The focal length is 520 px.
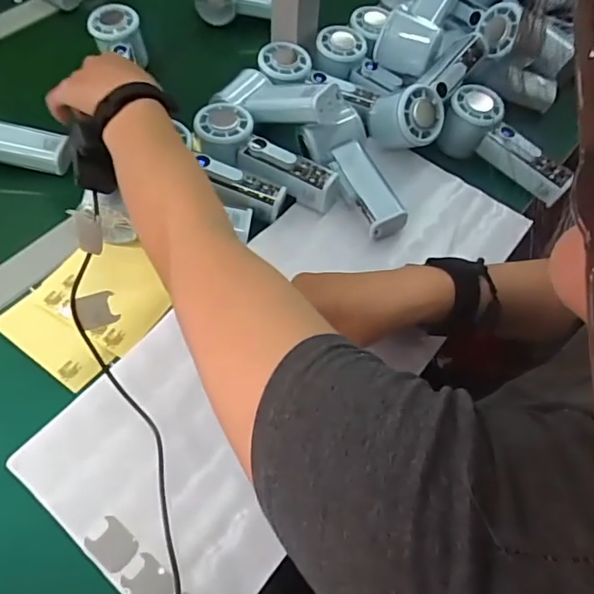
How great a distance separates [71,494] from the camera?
373 mm

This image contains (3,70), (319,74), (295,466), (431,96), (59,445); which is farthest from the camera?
(3,70)

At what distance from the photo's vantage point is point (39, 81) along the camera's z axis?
797 millimetres

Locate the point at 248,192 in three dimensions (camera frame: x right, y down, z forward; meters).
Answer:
(-0.047, -0.101, 0.501)

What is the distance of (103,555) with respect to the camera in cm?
35.3

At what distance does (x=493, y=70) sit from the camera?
0.601 metres

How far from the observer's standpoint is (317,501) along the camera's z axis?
183 mm

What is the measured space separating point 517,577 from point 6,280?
1.542 ft

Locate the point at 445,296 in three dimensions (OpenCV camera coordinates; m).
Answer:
(0.105, 0.000, 0.365)

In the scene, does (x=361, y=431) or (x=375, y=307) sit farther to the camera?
(x=375, y=307)

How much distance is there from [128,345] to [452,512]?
343 mm

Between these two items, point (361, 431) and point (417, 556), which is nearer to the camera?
point (417, 556)

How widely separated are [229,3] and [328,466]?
26.34 inches

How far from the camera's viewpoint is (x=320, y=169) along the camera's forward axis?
500 mm

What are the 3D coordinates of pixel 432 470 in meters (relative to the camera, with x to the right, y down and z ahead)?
(0.044, 0.057, 0.170)

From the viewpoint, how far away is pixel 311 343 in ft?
0.780

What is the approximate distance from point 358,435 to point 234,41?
0.679 meters

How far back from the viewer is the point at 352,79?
58.8 centimetres

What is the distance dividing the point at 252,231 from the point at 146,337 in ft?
0.482

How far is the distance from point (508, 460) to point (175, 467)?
0.286 m

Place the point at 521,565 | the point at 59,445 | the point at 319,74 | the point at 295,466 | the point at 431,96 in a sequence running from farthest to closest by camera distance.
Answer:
the point at 319,74
the point at 431,96
the point at 59,445
the point at 295,466
the point at 521,565

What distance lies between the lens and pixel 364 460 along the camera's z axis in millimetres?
179

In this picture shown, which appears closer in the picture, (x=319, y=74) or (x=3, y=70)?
(x=319, y=74)
